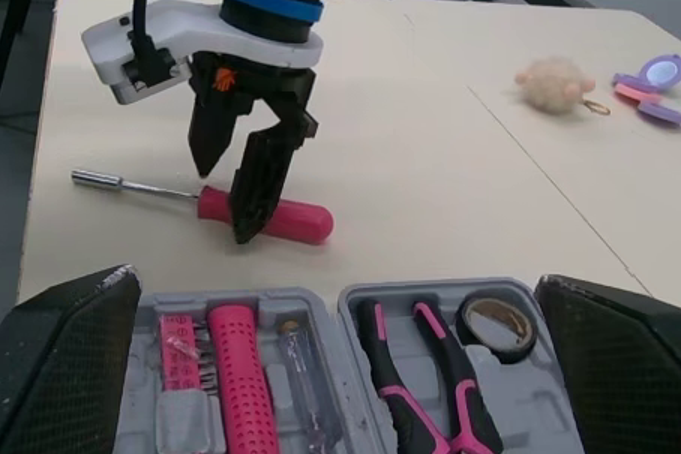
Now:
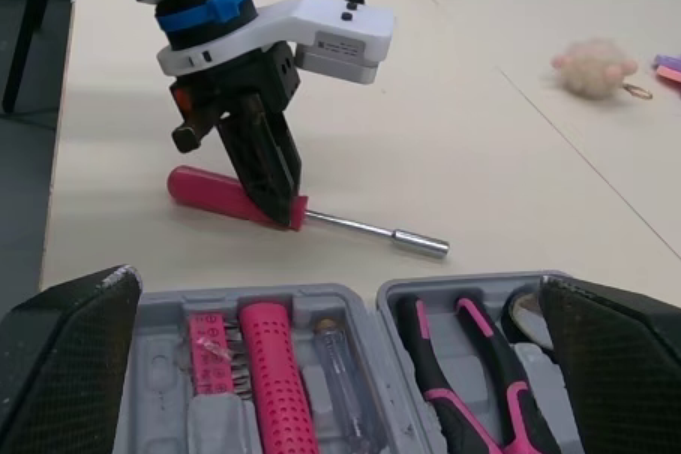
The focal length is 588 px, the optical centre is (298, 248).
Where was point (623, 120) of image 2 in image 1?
[581, 135]
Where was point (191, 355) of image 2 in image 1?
[161, 354]
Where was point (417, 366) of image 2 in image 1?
[373, 365]
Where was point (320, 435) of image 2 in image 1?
[280, 428]
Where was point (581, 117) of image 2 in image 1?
[541, 132]
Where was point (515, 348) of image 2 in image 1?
[466, 349]
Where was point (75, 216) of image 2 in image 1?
[53, 221]
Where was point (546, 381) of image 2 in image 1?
[493, 380]
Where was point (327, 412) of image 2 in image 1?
[288, 408]
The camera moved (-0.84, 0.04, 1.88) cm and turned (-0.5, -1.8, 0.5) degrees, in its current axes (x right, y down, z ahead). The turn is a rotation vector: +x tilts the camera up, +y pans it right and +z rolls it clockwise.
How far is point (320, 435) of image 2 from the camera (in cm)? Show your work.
Match in image 1: (280, 428)
Lens distortion: small
Corrected for the turn = (280, 428) rotated by (0.5, 1.8, -0.5) degrees = (300, 422)
Disparity in x = 300 − 320 = -20 px
Pixels from centre = 300 − 298 = 2 px
Depth = (focal length × move right − pixels from centre × move ahead) / disparity = (588 × (-0.84) − 2 × 1.88) / (-20) = (-493.92 − 3.76) / (-20) = -497.68 / (-20) = 24.9 cm
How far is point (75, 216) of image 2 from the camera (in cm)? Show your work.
Match in image 1: (53, 221)
Lens distortion: small
Corrected for the turn = (53, 221) rotated by (0.5, 1.8, -0.5) degrees = (74, 218)
Disparity in y = 218 − 216 = 2 px, too small to triangulate
Depth by eye ≈ 34.2 cm
